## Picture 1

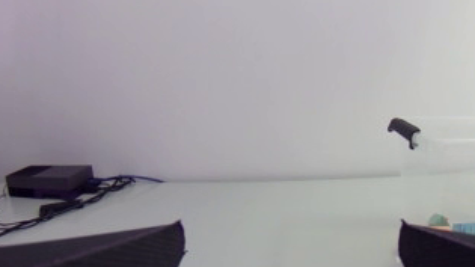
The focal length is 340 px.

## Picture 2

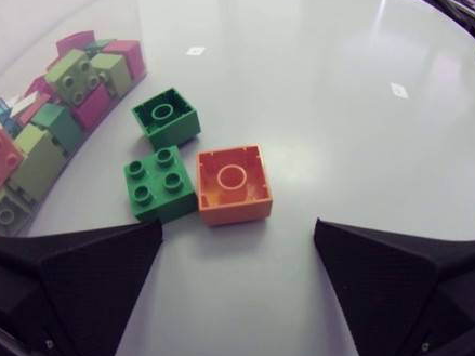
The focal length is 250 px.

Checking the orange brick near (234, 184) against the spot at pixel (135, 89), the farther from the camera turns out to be the spot at pixel (135, 89).
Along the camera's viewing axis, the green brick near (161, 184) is 11.5 cm out.
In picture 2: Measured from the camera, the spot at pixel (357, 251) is 7.4 cm away.
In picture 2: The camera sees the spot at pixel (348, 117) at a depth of 15.8 cm.
